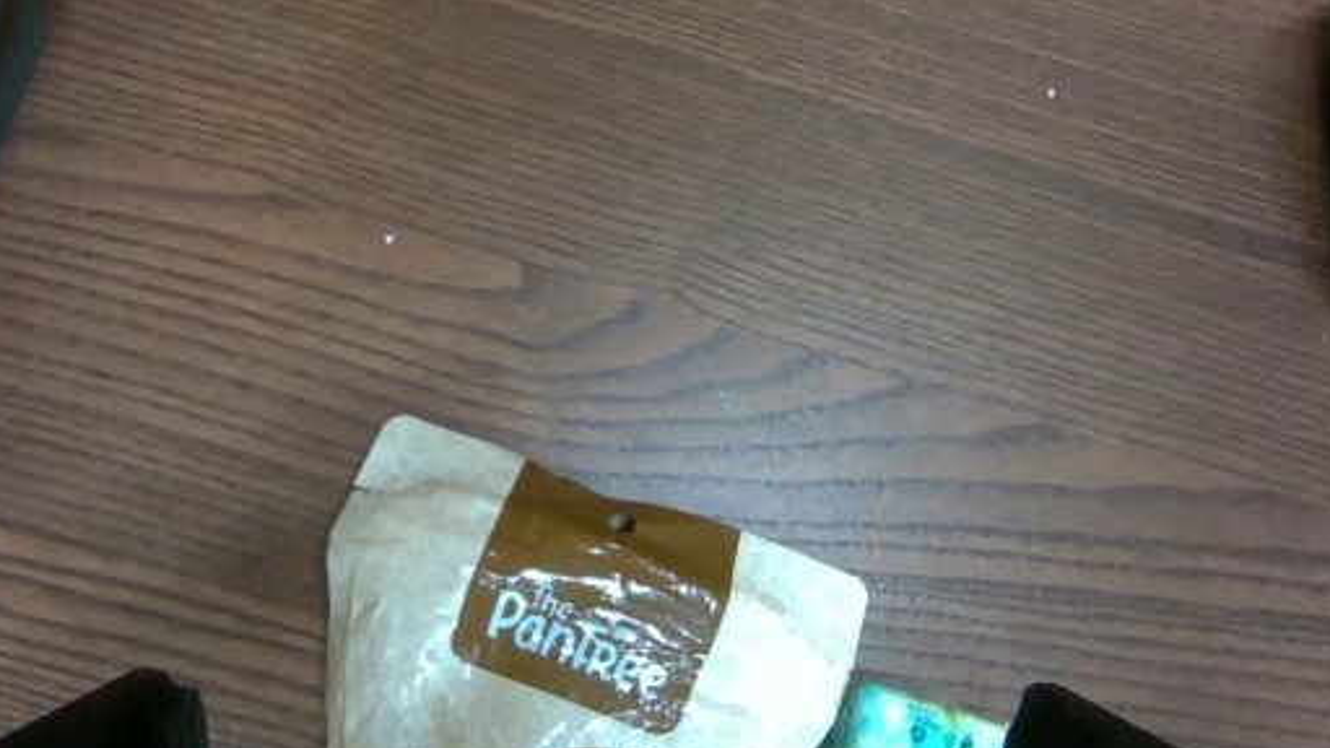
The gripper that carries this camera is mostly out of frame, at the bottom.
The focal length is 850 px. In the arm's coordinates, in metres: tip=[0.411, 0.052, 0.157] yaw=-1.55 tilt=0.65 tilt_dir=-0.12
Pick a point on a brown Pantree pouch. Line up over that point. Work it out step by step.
Brown Pantree pouch: at (590, 650)
Where the gripper would land: (541, 638)
Gap right in the picture ≈ 0.014 m
Gap up in the picture ≈ -0.003 m
Picture right, in the arm's axes = (cos(yaw), sin(yaw)) = (cos(-1.55), sin(-1.55)) = (0.021, -1.000)
Picture up, in the arm's axes = (-sin(yaw), cos(yaw)) = (1.000, 0.021)
Move = gap right · picture right + gap up · picture up = 0.014 · (0.021, -1.000) + (-0.003) · (1.000, 0.021) = (-0.003, -0.014) m
Target = tip + move = (0.411, 0.052) + (-0.003, -0.014) = (0.408, 0.038) m
Distance to move = √((-0.003)² + (-0.014)²) = 0.014 m
Lined up to begin with (within 0.02 m)? 0.014 < 0.02, so yes
